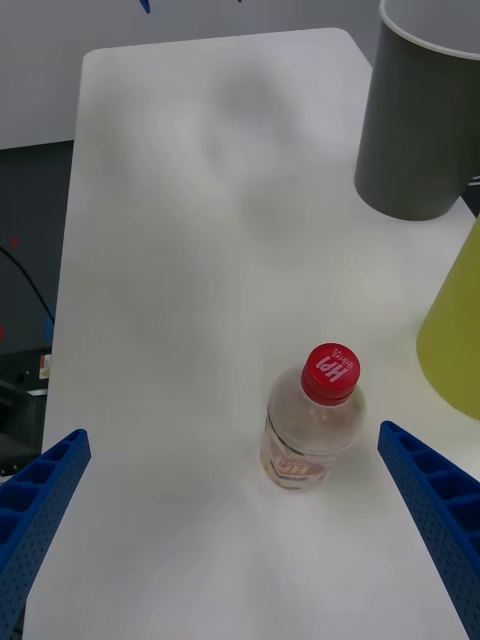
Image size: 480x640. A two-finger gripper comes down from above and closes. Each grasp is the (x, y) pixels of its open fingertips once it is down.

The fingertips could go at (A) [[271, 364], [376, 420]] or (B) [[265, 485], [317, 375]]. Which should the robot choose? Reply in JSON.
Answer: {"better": "A", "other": "finger_hits_object"}

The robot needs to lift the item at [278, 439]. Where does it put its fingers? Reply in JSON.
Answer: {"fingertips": [[264, 368], [378, 428]]}

